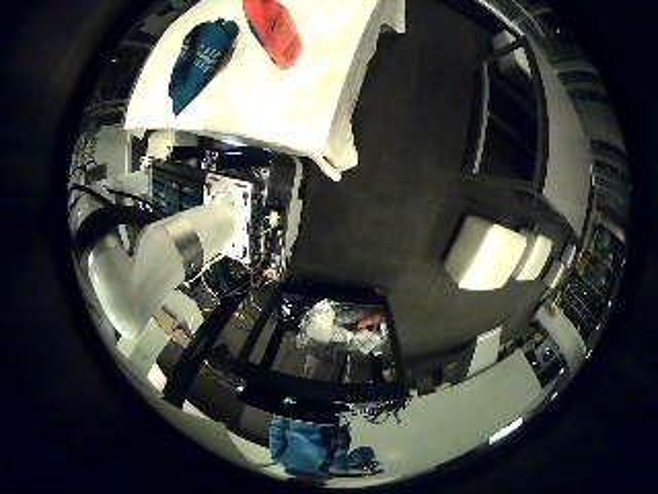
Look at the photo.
[request] which is deeper the spot at 313,147 or the spot at 428,235
[reply] the spot at 428,235
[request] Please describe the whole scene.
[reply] A fisheye view shows a cluttered indoor space with a dark floor. A white-covered surface at the top holds a teal item and a red one, and below it on the left are electronics, wires and a pale robot-like arm. Near the bottom is a dark-framed container with crumpled pale material in it, and there are pale boxy objects on the right.
[request] How far are the spot at 369,223 and the white sheet at 299,97 from each other? A rough figure will do. Spell it out.
[reply] thirty-five inches
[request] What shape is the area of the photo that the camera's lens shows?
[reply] It is roughly circular, with black around it.
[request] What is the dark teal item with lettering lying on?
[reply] A white-covered surface
